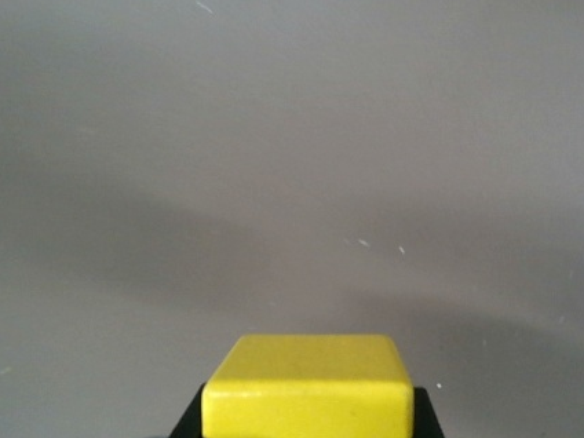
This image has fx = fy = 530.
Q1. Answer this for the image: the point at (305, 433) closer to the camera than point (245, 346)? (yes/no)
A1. yes

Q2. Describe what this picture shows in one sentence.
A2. A glossy yellow blocky piece with black parts on either side sits at the bottom edge, in front of a plain grey surface with a few pale marks.

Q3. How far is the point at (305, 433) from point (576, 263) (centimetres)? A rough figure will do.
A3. The point at (305, 433) and point (576, 263) sit about 22 cm from each other.

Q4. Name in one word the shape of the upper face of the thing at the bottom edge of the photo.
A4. Trapezoid

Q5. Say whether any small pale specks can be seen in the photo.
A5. Yes, there are a few.

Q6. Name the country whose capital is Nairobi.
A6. Nairobi is the capital of Kenya.

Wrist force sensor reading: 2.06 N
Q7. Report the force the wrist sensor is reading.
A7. The wrist force sensor reads 2.06 N.

